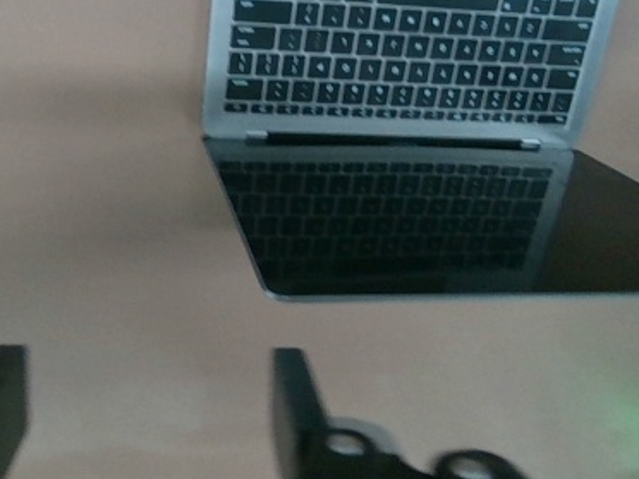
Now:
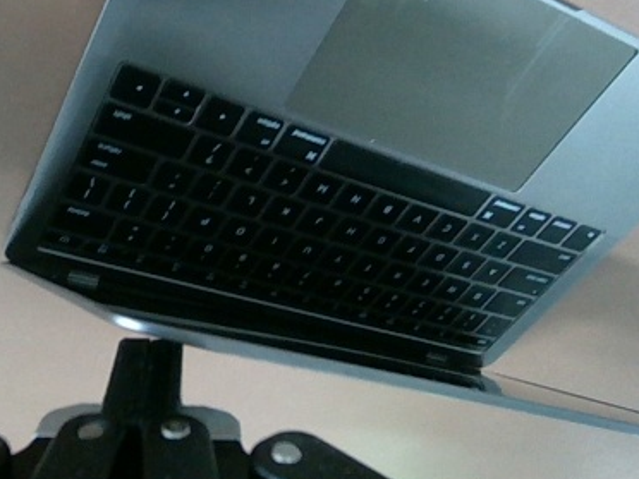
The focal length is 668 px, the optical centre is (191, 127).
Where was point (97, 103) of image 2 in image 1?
[230, 1]
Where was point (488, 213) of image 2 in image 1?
[507, 4]
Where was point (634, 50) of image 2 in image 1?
out of view
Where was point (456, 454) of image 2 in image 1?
hidden
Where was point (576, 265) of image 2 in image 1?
[595, 30]
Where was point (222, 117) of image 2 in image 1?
out of view
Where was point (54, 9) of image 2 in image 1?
out of view
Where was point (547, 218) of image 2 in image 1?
out of view
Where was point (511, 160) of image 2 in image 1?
out of view
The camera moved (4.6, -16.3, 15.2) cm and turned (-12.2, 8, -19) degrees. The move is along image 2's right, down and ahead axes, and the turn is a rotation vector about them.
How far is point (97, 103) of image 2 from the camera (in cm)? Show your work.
Same point in image 1: (230, 1)
Lens distortion: small
With the camera's turn undone = (230, 1) rotated by (12.2, -8, 19) degrees = (203, -146)
Disparity in y = -146 - 103 = -249 px
Pixels from centre = -146 - 127 = -273 px
Depth = (focal length * move down - pixels from centre * move ahead) / disparity = (668 * (-16.3) - (-273) * 15.2) / (-249) = (-10888.4 - (-4149.6)) / (-249) = -6738.8 / (-249) = 27.1 cm
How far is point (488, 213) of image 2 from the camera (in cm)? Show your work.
Same point in image 1: (507, 4)
Lens distortion: small
With the camera's turn undone = (507, 4) rotated by (12.2, -8, 19) degrees = (457, -40)
Disparity in y = -40 - 213 = -253 px
Pixels from centre = -40 - 127 = -167 px
Depth = (focal length * move down - pixels from centre * move ahead) / disparity = (668 * (-16.3) - (-167) * 15.2) / (-253) = (-10888.4 - (-2538.4)) / (-253) = -8350 / (-253) = 33.0 cm
